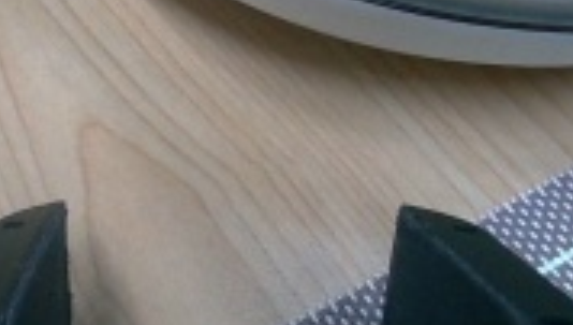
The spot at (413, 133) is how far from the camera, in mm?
137 mm

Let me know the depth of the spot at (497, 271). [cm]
7.9 cm

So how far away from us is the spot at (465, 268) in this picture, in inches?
3.1 in

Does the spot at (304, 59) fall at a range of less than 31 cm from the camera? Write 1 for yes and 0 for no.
1

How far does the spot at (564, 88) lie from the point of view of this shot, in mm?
150 mm

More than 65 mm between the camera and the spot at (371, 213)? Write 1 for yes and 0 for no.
1

